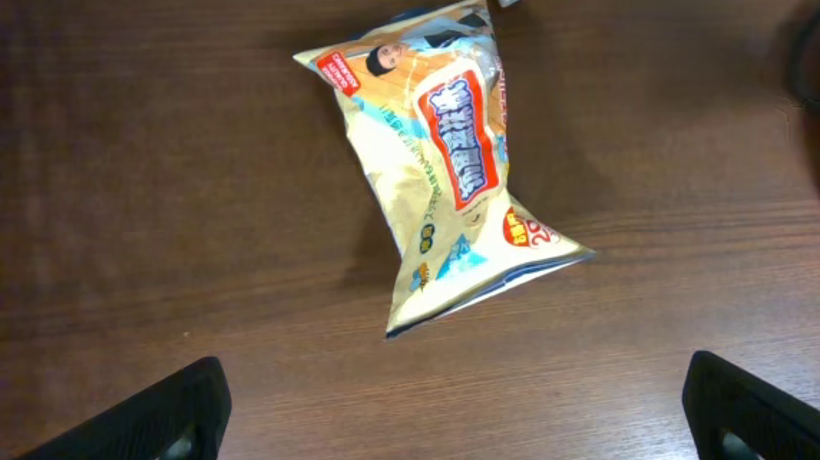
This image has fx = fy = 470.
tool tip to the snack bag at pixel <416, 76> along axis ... 21.8 cm
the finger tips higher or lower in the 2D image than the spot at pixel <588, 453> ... higher
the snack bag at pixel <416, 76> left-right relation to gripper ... left
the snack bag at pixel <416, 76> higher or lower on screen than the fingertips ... higher
